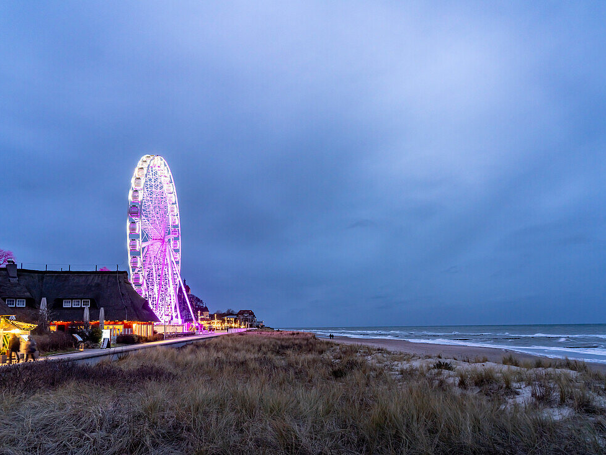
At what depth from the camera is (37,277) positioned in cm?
3665

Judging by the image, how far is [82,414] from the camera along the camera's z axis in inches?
220

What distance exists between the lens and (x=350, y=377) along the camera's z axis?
11.0 meters

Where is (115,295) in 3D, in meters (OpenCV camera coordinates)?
(-16.02, 5.80, 37.35)

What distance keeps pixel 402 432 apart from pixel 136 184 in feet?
121

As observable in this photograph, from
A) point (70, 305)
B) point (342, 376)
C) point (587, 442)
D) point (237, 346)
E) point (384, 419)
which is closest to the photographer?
point (587, 442)

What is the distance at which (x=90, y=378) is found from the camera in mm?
8727

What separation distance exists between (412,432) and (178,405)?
3159 millimetres

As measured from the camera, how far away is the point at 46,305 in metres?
31.0

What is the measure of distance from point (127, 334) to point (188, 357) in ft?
53.3

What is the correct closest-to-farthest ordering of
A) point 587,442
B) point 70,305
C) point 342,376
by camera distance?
1. point 587,442
2. point 342,376
3. point 70,305

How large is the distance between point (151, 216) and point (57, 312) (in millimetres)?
10849

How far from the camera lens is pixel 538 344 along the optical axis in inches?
1799

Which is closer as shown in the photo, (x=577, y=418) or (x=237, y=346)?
(x=577, y=418)

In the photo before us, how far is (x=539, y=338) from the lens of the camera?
5912cm

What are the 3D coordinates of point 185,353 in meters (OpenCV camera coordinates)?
(-5.23, 5.64, 19.43)

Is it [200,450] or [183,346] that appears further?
[183,346]

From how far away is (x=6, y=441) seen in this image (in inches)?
196

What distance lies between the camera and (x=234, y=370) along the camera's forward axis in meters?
12.5

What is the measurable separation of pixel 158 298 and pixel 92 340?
16628 millimetres

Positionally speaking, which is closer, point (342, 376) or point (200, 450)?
point (200, 450)

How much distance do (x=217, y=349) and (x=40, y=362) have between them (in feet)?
46.9

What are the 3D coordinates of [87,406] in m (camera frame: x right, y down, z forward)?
(-2.91, 2.42, 5.91)
